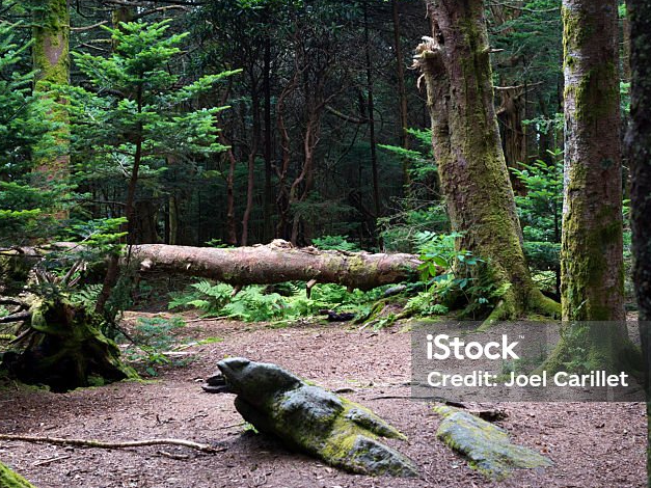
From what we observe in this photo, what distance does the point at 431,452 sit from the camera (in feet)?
18.5

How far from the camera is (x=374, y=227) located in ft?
72.8

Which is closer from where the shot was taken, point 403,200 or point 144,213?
point 403,200

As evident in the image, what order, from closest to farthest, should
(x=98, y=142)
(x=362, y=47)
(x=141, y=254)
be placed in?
(x=98, y=142) → (x=141, y=254) → (x=362, y=47)

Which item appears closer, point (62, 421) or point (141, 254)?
point (62, 421)

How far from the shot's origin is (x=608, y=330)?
6.80 m

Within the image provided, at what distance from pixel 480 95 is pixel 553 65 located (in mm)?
9250

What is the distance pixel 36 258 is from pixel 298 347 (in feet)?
12.4

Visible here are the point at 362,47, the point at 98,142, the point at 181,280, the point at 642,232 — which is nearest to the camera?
the point at 642,232

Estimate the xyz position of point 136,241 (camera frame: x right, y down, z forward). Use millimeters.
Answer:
(-4711, -64, 19065)

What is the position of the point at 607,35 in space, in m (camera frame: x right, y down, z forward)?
(2.46, -1.82, 6.77)

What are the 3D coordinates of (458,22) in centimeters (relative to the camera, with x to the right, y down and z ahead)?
(167, -279, 973)

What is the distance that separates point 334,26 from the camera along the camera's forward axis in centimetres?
2071

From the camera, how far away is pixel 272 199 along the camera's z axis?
23.2 meters

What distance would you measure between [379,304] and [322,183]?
12.8m

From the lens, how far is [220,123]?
22.5m

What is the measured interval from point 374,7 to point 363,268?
35.9 feet

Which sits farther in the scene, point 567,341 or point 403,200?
point 403,200

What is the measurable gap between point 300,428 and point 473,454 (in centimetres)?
125

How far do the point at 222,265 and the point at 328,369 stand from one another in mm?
4990

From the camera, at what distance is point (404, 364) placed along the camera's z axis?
8572 millimetres

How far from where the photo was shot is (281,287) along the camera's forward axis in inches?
563

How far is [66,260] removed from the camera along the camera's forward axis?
311 inches
